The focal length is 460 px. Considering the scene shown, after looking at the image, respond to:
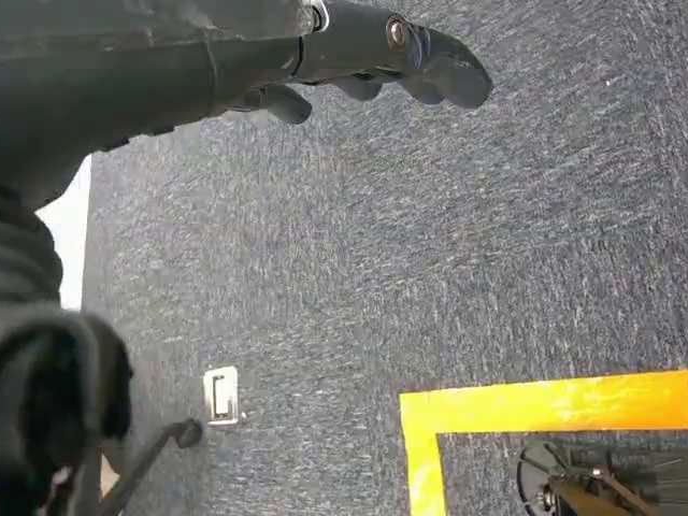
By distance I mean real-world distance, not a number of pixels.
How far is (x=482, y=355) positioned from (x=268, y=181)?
0.599 meters

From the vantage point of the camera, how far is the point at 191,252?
1.186 metres

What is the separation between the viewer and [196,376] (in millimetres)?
1137

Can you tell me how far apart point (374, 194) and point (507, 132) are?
242 millimetres

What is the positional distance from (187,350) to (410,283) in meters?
0.688

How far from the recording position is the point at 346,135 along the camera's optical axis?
33.13 inches

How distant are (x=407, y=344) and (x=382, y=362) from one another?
6.4 centimetres

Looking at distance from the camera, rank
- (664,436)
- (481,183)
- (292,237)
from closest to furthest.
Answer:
(664,436) < (481,183) < (292,237)

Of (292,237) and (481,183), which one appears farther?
(292,237)

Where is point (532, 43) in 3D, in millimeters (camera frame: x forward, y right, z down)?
(616, 260, -296)

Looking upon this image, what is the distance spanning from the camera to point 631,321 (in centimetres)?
49.8

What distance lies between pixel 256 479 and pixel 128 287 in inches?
28.65

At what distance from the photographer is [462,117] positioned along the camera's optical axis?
67.7cm

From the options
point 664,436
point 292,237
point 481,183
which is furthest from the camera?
point 292,237

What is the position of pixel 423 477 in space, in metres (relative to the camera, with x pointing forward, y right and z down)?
(0.669, 0.117, 0.326)

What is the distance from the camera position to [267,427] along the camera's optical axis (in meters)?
0.939

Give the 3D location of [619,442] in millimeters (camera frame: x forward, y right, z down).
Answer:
(489, 312, 209)

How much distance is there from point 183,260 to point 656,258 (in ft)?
3.420

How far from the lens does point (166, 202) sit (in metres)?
1.296

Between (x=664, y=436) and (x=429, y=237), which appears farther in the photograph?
(x=429, y=237)

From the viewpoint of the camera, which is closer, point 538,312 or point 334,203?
point 538,312

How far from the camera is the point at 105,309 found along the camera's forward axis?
4.860ft

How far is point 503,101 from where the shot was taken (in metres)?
0.633
